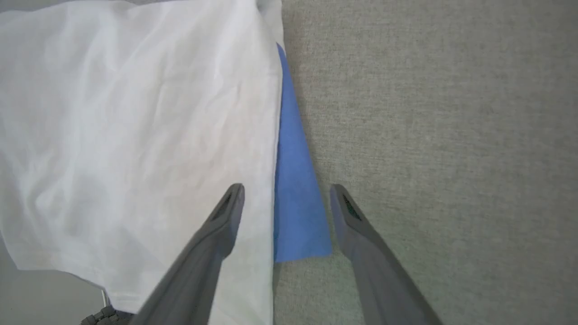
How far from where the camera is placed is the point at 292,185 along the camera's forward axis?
0.423ft

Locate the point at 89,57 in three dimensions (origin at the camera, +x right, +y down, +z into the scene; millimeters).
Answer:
(-148, -79, 161)

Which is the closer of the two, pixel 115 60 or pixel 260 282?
pixel 260 282

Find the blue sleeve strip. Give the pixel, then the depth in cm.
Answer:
(294, 135), 13.0 cm

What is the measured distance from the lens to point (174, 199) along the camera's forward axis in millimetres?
146

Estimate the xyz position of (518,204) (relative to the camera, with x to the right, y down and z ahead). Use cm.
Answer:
(11.8, 2.1, 10.7)

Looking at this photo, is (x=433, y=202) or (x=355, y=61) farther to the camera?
(x=355, y=61)

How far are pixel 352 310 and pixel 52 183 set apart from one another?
0.249 m

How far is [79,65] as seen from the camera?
0.164 meters

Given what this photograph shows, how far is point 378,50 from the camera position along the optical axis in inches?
5.35

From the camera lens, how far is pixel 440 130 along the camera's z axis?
12.0 centimetres

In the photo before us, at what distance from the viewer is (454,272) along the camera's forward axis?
0.363 feet

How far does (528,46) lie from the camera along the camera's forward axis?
0.386ft

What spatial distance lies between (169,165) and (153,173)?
1.2 cm

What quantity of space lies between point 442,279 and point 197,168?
0.509 ft

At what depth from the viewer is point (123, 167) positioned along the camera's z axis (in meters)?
0.148

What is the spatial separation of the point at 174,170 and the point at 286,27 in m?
0.126
